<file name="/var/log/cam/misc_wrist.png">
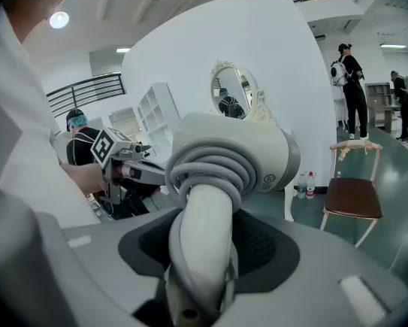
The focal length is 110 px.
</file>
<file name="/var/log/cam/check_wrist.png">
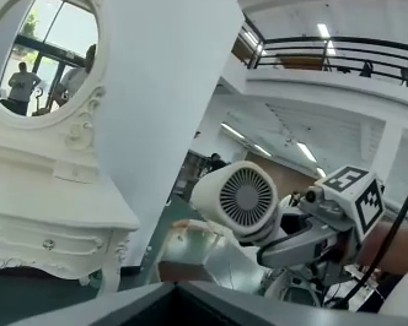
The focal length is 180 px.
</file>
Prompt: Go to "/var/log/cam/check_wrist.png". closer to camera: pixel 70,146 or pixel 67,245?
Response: Pixel 67,245, it seems.

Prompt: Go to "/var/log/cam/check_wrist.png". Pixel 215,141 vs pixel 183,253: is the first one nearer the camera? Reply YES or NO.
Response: NO

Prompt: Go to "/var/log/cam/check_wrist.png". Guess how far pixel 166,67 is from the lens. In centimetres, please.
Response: 92.7 centimetres from the camera.

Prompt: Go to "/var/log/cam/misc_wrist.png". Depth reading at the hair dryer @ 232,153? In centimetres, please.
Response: I'd estimate 8.6 centimetres.

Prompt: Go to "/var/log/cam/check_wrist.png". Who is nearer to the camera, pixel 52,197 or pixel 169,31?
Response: Pixel 52,197 is nearer.

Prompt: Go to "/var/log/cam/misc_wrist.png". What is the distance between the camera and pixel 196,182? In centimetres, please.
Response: Approximately 8.7 centimetres.

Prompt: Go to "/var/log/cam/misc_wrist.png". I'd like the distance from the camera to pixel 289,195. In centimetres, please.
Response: Its depth is about 71.6 centimetres.

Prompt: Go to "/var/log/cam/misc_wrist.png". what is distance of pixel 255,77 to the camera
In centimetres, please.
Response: Close to 81.4 centimetres.

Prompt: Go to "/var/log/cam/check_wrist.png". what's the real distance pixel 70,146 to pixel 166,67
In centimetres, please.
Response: Around 62.1 centimetres, point to point.

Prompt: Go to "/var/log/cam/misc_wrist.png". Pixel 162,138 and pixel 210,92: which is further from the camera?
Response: pixel 162,138

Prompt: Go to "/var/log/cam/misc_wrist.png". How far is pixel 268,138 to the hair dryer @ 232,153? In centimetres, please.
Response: I'd say 4.3 centimetres.

